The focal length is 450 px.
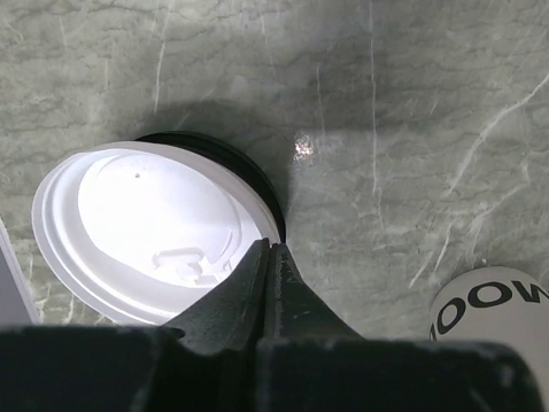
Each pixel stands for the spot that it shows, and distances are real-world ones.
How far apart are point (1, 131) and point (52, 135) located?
0.024 meters

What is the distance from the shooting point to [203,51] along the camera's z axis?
0.187 metres

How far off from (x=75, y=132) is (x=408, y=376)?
0.210m

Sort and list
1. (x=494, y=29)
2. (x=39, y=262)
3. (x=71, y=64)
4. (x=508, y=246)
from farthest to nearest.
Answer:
(x=39, y=262), (x=508, y=246), (x=71, y=64), (x=494, y=29)

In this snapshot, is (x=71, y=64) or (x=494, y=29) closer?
(x=494, y=29)

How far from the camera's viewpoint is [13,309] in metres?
0.287

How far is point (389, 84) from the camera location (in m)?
0.186

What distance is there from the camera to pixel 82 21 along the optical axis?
0.186 meters

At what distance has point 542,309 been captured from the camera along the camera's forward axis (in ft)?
0.624

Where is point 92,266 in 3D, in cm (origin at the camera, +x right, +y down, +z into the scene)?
(-7.5, 2.5, 18.8)

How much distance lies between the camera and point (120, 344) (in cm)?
3.4

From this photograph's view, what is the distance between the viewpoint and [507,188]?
204 millimetres

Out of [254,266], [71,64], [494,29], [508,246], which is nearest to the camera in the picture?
[254,266]

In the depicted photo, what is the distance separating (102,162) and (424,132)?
13.3 cm

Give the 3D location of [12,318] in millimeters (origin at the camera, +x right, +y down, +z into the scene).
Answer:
(-165, 71, 287)

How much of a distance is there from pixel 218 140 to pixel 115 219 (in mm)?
57

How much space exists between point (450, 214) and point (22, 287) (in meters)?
0.241

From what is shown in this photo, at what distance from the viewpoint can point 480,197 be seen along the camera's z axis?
207 millimetres

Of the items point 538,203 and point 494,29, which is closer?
point 494,29

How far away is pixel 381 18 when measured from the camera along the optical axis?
0.174m

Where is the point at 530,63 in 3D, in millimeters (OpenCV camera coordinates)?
(104, -58, 177)

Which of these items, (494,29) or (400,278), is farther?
(400,278)

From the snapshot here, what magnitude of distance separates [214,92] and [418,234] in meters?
0.119
